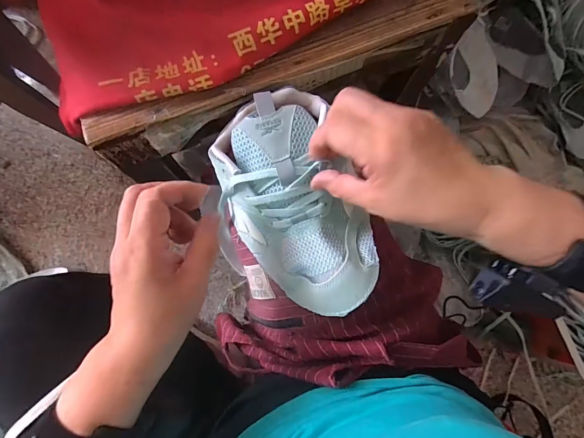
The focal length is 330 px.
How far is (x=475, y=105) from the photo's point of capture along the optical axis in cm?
67.4

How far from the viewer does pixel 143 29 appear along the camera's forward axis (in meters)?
0.324

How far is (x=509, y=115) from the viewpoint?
78.5 cm

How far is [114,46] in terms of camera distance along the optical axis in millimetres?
320

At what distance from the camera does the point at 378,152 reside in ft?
0.730

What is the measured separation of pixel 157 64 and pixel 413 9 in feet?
0.879

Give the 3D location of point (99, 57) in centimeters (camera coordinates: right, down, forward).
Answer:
(-18.3, -15.4, 31.7)

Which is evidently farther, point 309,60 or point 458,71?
point 458,71

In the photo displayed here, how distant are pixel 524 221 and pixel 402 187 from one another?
0.082m

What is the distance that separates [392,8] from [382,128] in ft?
0.697

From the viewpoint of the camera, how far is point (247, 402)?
33.6 cm

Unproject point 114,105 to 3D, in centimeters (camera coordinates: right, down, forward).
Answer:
(-16.6, -10.6, 31.2)

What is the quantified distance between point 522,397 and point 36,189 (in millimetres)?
1171

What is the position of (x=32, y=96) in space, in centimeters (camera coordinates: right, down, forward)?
(-44.3, -20.9, 56.9)

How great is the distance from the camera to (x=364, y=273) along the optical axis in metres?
0.283

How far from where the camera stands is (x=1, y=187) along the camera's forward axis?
756 millimetres

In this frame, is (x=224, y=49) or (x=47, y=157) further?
(x=47, y=157)

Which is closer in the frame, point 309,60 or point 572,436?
point 309,60

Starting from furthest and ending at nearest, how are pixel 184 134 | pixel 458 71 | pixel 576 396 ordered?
pixel 576 396 > pixel 458 71 > pixel 184 134

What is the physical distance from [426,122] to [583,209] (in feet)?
0.384

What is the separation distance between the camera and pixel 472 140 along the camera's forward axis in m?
0.747

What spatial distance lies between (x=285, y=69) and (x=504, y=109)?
0.687m

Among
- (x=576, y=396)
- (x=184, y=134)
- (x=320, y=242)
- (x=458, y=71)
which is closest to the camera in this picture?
(x=320, y=242)
